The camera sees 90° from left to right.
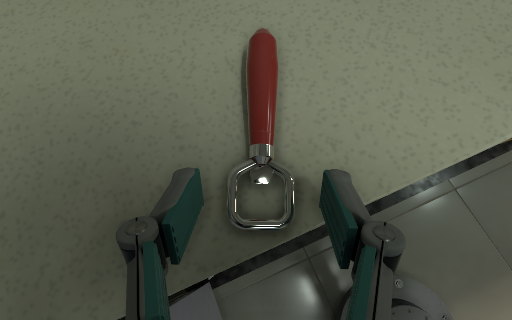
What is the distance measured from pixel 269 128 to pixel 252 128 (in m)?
0.011

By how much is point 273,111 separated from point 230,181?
5.3 centimetres

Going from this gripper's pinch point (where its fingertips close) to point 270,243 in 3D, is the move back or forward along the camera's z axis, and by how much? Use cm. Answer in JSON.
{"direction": "forward", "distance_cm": 2.2}

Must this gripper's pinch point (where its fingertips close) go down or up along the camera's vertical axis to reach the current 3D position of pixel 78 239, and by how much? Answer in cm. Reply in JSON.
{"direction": "down", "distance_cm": 3.0}

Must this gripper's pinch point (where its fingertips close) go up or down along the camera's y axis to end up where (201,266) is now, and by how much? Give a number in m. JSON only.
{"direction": "down", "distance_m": 0.044}

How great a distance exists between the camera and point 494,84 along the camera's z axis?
0.186 metres

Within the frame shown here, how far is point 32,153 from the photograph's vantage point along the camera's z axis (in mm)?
182

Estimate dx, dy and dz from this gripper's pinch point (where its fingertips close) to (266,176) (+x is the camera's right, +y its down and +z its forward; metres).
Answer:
(0.004, -0.009, 0.028)

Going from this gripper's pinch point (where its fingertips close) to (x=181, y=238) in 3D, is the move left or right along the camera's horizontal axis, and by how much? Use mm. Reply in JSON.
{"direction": "left", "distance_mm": 35}

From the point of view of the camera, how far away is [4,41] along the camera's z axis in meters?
0.216

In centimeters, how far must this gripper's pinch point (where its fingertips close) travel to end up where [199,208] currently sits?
3.4

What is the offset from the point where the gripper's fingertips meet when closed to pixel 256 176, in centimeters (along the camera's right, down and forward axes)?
(-0.2, -1.0, 2.7)

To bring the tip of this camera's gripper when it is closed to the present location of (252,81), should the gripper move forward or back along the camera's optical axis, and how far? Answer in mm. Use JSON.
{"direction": "forward", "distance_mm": 37}

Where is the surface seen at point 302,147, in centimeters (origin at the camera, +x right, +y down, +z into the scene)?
(3.2, -0.9, 17.6)

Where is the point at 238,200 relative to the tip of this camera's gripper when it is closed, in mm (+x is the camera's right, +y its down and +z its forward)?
(-14, 6, 31)

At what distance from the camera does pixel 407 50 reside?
0.198 metres

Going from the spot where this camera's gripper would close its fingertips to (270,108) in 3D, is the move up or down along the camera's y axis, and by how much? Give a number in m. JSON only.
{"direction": "up", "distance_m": 0.053}

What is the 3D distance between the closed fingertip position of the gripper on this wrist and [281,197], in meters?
0.034

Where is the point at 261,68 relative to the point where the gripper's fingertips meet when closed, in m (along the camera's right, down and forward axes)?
(0.001, -0.081, 0.036)

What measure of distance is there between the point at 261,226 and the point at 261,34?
0.424 ft
